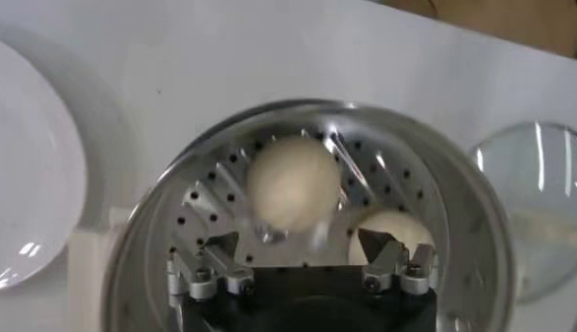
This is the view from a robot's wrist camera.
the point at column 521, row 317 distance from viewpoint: 0.523 m
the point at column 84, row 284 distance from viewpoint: 0.228 m
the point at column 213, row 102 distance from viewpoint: 0.399 m
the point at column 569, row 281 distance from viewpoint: 0.519 m
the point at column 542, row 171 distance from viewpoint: 0.466 m
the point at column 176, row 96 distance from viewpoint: 0.391 m
